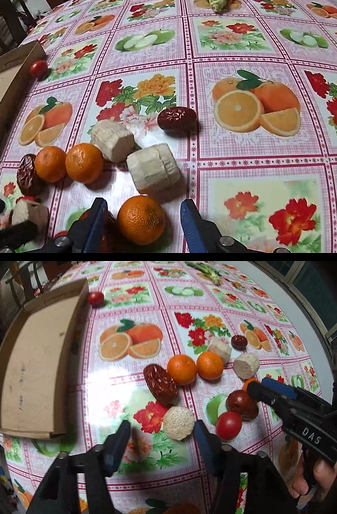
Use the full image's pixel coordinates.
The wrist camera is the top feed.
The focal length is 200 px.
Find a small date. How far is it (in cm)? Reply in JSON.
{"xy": [177, 119], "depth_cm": 15.6}
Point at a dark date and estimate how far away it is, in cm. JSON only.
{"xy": [110, 240], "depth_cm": 12.3}
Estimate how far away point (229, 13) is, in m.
0.238
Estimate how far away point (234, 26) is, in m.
0.219
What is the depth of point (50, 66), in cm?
30.2
